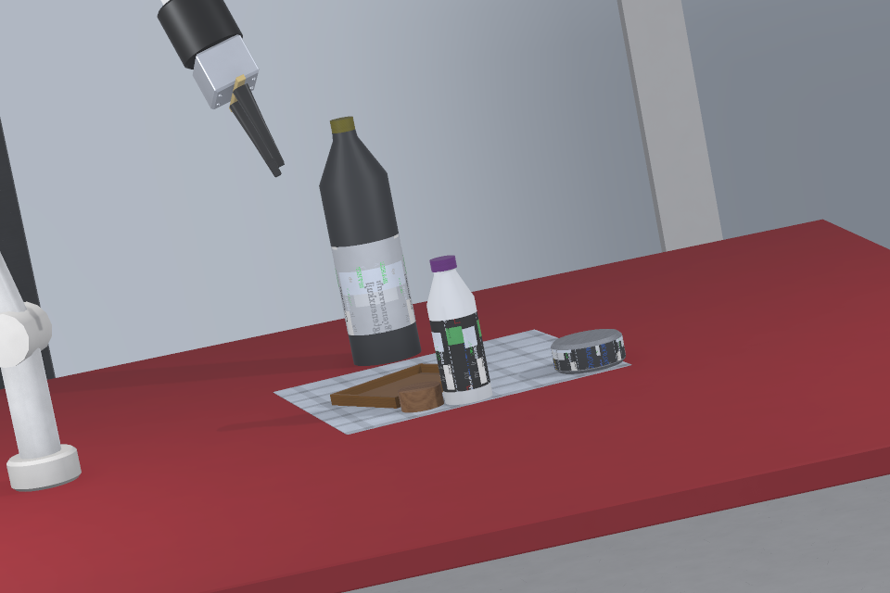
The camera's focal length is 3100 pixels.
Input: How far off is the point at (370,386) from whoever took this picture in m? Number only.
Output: 3.73
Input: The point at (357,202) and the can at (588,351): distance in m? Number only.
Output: 0.43
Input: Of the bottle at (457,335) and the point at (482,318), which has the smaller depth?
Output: bottle at (457,335)
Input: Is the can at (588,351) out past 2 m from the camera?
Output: Yes.
